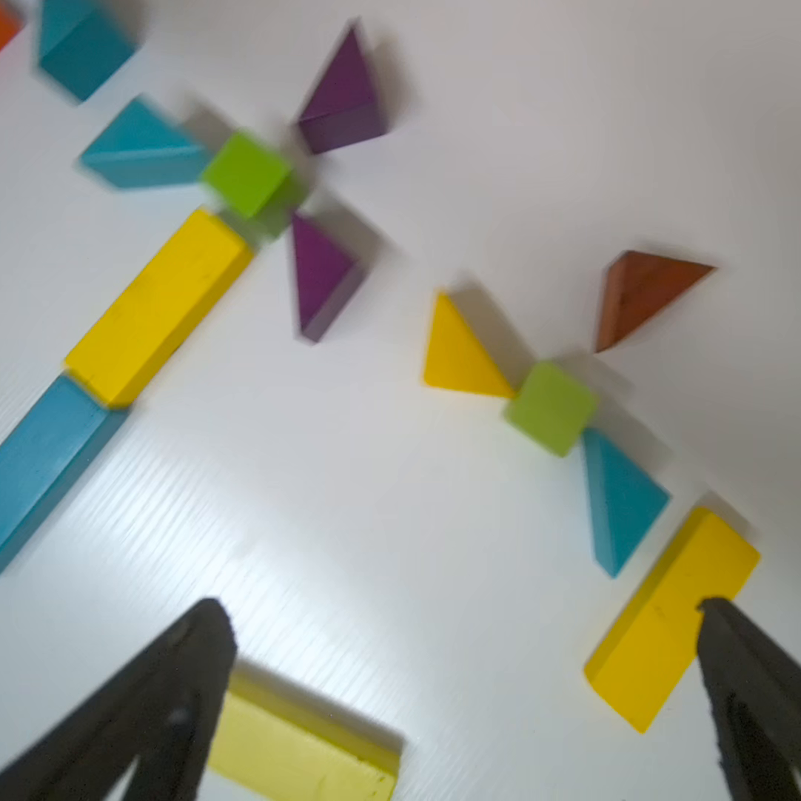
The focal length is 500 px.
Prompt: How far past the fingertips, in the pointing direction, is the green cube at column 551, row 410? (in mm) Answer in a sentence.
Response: The remaining forward travel before the fingers are even with the green cube at column 551, row 410 is 118mm.

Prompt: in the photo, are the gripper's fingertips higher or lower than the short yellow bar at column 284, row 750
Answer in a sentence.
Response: The gripper's fingertips are higher in the photo.

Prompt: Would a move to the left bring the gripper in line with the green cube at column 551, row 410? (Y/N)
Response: N

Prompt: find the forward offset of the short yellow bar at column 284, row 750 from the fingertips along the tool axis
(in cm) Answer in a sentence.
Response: Along where the gripper points, the separation between its tips and the short yellow bar at column 284, row 750 is 5cm.

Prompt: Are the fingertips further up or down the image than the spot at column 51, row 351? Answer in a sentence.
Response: In the image, the fingertips appear further down.

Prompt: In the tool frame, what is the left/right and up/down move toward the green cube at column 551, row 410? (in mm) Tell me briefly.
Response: Go 39mm to the right and 30mm down.

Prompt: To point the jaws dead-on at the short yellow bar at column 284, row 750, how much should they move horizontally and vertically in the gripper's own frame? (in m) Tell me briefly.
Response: Shift 0.07m to the left and 0.15m down.

